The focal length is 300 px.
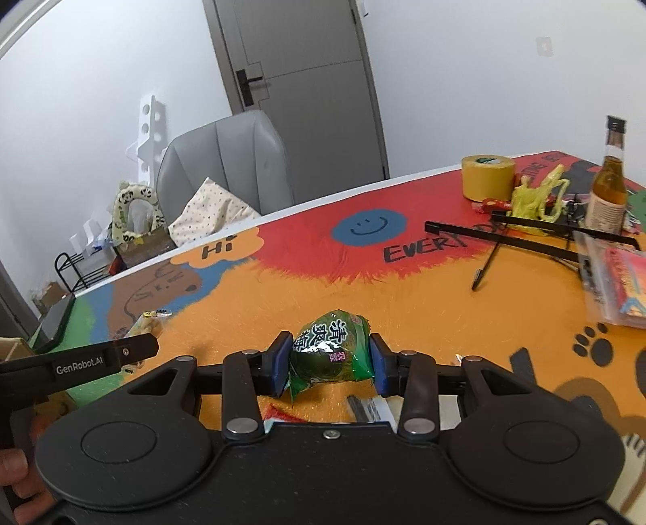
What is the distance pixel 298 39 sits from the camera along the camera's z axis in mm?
1402

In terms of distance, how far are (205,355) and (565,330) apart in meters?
0.310

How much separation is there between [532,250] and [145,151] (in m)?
1.845

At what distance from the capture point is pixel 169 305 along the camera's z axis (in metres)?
0.331

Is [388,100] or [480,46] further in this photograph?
[388,100]

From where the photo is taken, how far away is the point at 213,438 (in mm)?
52

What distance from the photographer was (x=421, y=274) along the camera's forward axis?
0.281 meters

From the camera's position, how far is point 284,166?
0.855 meters

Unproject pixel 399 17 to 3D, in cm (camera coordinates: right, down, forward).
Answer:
(30.6, -113.5, 100.3)

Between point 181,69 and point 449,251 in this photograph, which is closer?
point 449,251

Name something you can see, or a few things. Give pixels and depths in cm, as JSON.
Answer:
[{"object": "green snack packet", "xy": [333, 351], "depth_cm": 12.0}]

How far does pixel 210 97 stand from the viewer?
1477 mm

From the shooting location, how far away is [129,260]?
5.004 ft

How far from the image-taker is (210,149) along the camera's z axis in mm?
917

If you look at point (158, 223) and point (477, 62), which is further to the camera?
point (158, 223)

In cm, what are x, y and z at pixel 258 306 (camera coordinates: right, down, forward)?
(-7.3, 4.0, 29.3)

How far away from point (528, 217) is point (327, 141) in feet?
5.531

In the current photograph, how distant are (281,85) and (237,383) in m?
1.853
